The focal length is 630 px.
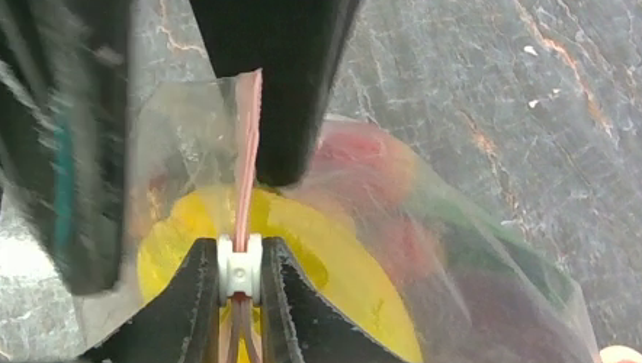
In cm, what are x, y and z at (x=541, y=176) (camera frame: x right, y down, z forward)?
(15.8, -0.4, 47.8)

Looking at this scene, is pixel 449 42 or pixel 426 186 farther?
pixel 449 42

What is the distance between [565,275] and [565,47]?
0.188 m

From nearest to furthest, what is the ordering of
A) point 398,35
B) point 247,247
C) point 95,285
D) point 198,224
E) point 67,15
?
point 67,15, point 95,285, point 247,247, point 198,224, point 398,35

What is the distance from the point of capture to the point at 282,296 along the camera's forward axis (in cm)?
10.3

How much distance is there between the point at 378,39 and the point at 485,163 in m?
0.122

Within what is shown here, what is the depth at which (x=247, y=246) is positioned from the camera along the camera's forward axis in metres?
0.134

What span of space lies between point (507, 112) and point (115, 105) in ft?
1.427

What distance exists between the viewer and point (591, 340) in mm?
443

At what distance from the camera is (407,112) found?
47.2 centimetres

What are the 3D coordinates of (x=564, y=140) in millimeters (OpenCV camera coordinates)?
(180, -31, 493)

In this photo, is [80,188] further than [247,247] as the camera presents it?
No

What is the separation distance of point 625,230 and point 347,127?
21.4cm

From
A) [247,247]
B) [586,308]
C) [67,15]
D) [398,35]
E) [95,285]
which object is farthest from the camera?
[398,35]

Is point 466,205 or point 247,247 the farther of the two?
point 466,205

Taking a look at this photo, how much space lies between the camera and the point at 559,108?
502 mm

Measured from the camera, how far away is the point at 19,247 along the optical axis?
377 millimetres

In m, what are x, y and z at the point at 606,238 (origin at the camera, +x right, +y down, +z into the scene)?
(0.201, 0.041, 0.472)

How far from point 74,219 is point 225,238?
0.137 feet

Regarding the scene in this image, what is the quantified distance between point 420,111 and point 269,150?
0.334 meters

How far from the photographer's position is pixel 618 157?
0.499 m

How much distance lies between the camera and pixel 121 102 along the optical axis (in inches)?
3.65

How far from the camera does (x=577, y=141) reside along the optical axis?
0.495 metres
